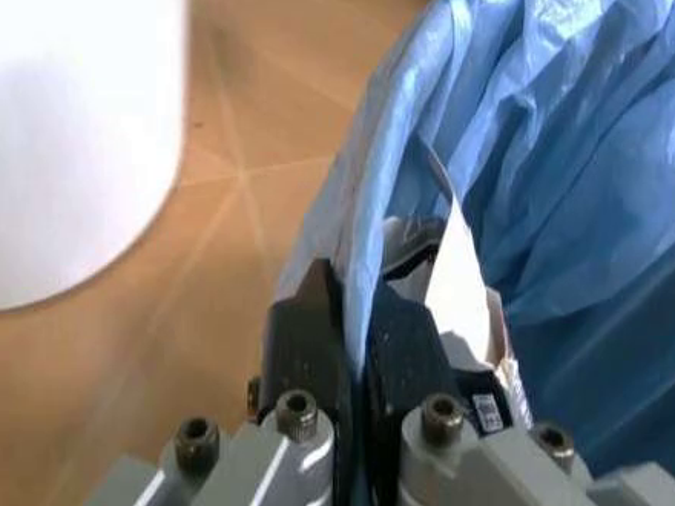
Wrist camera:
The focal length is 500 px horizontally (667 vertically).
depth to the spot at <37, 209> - 0.327 m
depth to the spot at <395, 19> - 0.720 m
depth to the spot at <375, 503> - 0.100 m
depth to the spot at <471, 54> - 0.152 m
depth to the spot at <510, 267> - 0.224 m
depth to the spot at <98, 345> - 0.391 m
